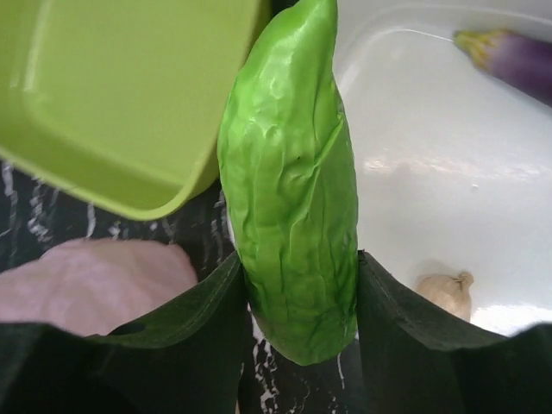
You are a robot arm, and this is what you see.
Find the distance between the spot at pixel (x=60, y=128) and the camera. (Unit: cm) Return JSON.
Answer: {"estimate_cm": 48.7}
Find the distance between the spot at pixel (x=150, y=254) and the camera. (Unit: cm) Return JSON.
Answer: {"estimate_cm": 33.6}
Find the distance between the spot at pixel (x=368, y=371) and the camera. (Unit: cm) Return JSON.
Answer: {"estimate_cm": 11.1}
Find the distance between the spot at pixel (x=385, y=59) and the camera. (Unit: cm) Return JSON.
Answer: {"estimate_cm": 33.6}
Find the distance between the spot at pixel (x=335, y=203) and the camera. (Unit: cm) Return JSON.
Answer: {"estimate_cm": 11.0}
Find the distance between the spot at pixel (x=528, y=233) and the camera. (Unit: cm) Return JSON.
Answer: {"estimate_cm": 29.5}
